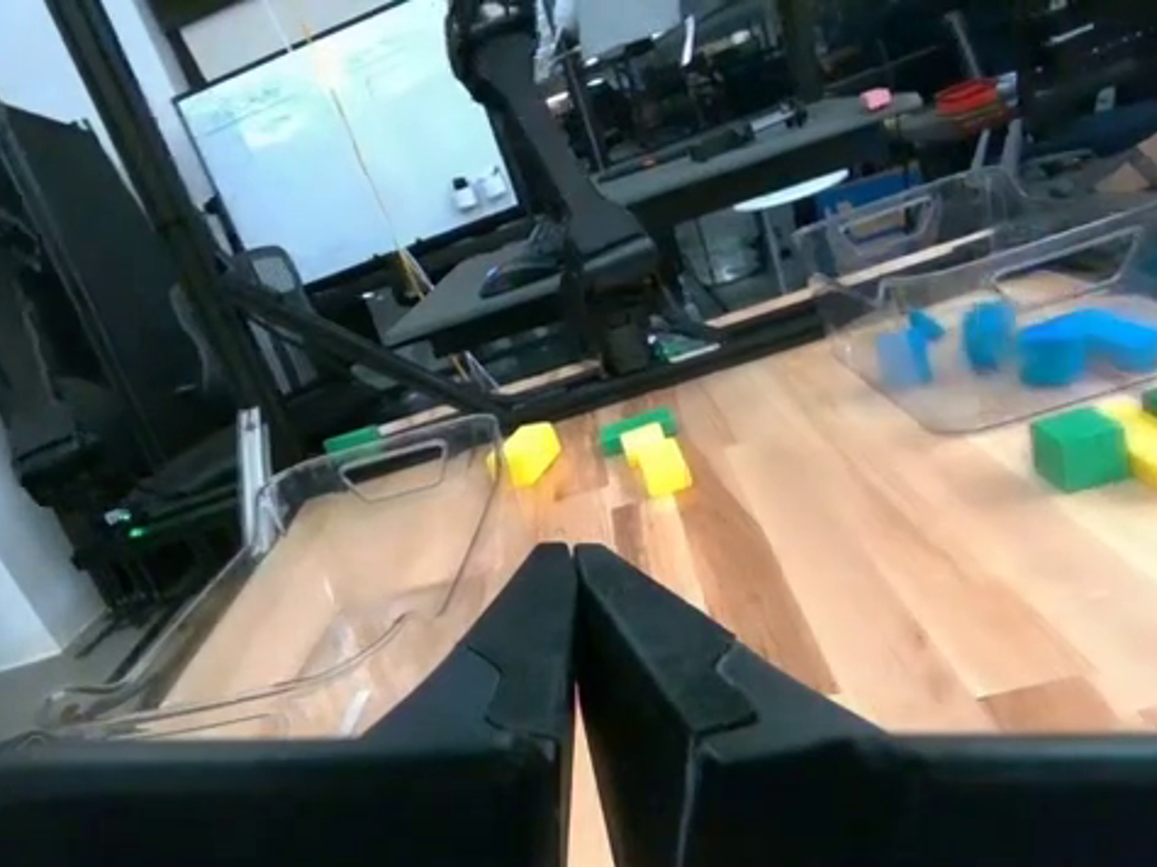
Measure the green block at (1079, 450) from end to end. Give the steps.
Actual size ≈ 3.8 cm
Opposite edges: (1072, 413), (1086, 487)
Size in the image = √((1086 − 1072)² + (487 − 413)²) = 75 px
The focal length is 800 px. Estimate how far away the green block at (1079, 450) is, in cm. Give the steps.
Distance = focal length × actual size / size in the image = 800 × 3.8 / 75 = 40.5 cm
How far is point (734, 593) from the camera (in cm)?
41.7
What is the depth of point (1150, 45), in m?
2.210
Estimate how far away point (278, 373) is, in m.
0.822
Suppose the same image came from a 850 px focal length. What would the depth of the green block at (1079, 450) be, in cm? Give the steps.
Distance = focal length × actual size / size in the image = 850 × 3.8 / 75 = 43.1 cm
